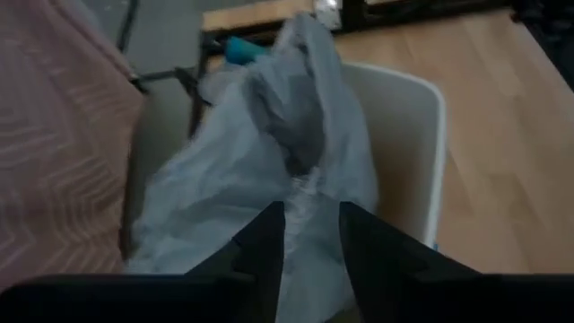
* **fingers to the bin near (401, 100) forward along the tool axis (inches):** 7
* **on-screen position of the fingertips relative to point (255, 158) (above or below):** below
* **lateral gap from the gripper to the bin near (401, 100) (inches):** right by 4
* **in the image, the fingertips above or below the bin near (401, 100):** below
